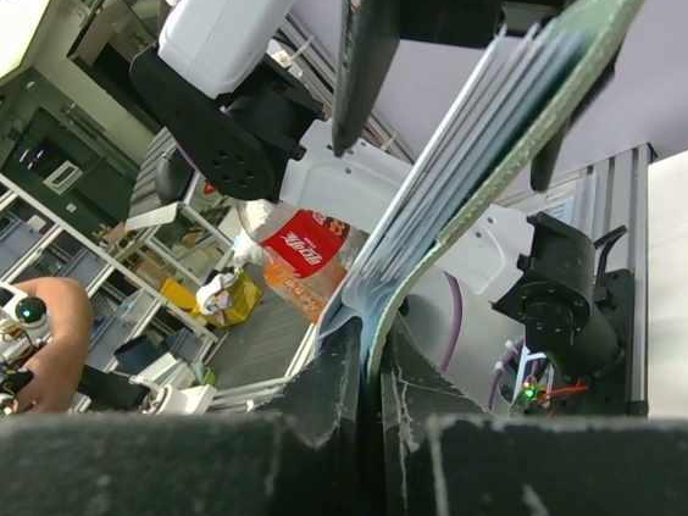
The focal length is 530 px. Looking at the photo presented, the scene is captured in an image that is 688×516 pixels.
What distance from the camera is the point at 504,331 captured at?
0.59m

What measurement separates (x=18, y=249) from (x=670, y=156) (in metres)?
3.48

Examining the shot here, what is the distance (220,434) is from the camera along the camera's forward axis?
0.03m

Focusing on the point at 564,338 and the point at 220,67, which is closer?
the point at 220,67

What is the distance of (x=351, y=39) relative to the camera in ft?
0.53

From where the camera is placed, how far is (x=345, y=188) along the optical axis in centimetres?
39.7

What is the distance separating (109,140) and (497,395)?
5151 mm

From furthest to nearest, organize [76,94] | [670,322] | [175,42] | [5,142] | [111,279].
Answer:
[76,94]
[5,142]
[111,279]
[670,322]
[175,42]

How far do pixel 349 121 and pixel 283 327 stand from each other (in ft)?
9.61

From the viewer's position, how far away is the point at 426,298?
29.55 inches

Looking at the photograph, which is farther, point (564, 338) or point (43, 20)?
point (43, 20)

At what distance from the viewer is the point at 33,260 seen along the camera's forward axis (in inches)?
127.90

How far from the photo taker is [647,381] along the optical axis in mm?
423

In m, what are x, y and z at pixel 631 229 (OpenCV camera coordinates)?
(0.310, -0.030, 0.547)

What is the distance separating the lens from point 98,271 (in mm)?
3465

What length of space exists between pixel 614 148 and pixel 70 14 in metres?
5.26

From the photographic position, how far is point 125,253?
4352mm

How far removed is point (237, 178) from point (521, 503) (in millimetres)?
390

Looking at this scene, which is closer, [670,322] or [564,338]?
[564,338]

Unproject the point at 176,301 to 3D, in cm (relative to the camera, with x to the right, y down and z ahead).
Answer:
(-120.3, 31.7, 388.7)

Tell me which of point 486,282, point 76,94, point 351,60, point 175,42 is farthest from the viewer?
point 76,94

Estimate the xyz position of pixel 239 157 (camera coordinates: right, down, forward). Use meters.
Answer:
(-0.075, -0.073, 0.390)

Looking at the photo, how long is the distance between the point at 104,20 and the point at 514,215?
541.1 cm
